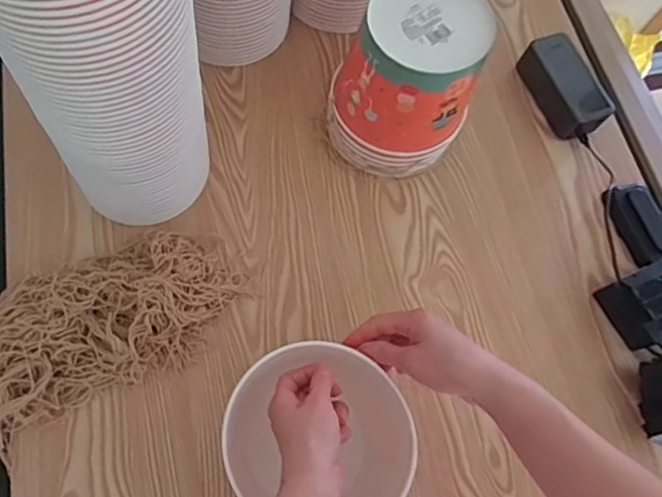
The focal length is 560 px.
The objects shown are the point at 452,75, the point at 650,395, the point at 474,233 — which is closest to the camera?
the point at 452,75

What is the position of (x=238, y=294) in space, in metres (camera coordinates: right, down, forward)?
(-0.110, 0.053, 0.645)

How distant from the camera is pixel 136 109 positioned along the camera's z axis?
0.453 m

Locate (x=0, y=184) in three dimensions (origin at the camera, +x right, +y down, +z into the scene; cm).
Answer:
(-41.7, -8.1, 65.4)

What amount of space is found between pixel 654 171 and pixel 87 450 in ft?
2.527

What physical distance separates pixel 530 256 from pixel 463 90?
233 mm

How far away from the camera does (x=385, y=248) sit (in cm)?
70.3

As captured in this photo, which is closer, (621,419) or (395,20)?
(395,20)

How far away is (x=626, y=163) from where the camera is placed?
0.795m

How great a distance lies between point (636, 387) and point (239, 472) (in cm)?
44.8

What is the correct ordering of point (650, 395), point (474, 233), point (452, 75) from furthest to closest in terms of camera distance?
point (474, 233)
point (650, 395)
point (452, 75)

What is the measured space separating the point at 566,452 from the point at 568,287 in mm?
322

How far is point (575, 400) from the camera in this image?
67.4 cm

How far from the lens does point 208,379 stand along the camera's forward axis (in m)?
0.613

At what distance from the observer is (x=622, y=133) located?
2.650 ft

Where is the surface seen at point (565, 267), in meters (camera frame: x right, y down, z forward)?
(0.274, 0.023, 0.728)

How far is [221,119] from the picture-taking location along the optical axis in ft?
2.384

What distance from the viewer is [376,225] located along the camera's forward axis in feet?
2.336

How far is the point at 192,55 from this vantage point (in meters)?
0.519

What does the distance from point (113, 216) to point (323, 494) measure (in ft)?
1.336

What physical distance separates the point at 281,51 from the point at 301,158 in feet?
0.572

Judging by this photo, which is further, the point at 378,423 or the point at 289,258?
the point at 289,258

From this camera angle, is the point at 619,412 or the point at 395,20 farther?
the point at 619,412
